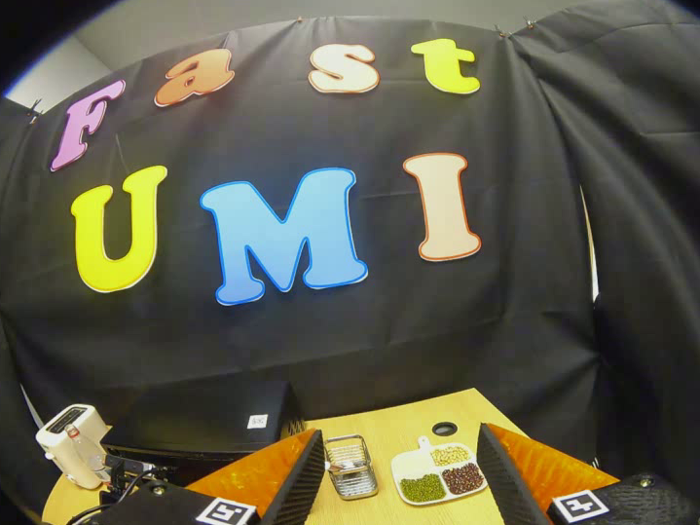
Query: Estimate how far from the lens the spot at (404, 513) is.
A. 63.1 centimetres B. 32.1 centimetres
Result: B. 32.1 centimetres
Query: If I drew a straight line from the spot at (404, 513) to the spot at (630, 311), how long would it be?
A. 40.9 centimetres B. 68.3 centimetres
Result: B. 68.3 centimetres
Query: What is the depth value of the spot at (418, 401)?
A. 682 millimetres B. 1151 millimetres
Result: A. 682 millimetres
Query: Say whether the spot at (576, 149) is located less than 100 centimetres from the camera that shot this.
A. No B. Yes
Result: B. Yes
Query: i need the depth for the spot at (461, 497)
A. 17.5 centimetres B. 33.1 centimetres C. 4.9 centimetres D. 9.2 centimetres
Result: B. 33.1 centimetres
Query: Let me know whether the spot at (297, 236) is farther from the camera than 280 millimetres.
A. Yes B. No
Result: A. Yes
